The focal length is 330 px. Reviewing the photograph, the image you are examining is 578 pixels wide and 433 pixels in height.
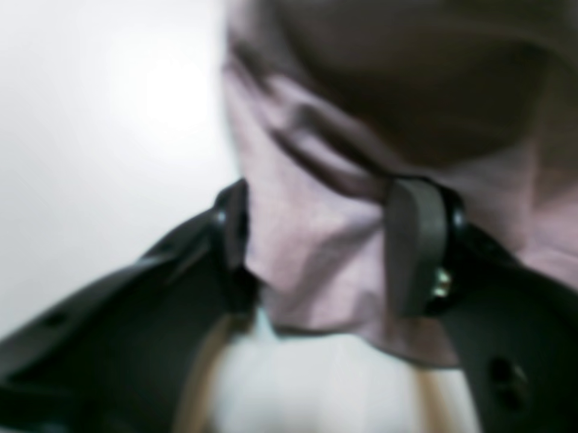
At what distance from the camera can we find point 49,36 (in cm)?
11.1

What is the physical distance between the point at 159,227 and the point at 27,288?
39mm

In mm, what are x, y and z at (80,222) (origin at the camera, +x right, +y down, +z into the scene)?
(-62, 2, 106)

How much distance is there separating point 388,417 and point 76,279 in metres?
0.11

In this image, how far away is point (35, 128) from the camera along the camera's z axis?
10.8 centimetres

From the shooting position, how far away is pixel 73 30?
112mm

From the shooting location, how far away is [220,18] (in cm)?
11.8

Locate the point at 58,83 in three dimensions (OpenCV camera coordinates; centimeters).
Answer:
(-7.0, -4.1, 11.0)

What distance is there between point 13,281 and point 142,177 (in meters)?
0.05

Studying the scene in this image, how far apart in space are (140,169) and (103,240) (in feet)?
0.08

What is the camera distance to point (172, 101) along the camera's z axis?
0.373 ft

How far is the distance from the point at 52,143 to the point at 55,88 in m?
0.02

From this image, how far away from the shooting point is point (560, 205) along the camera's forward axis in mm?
114

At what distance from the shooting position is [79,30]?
0.11m

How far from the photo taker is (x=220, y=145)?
0.370ft

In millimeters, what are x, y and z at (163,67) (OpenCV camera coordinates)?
(-41, -49, 114)

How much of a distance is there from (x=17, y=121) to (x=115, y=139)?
0.03m

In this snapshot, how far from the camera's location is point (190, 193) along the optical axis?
11.1 cm
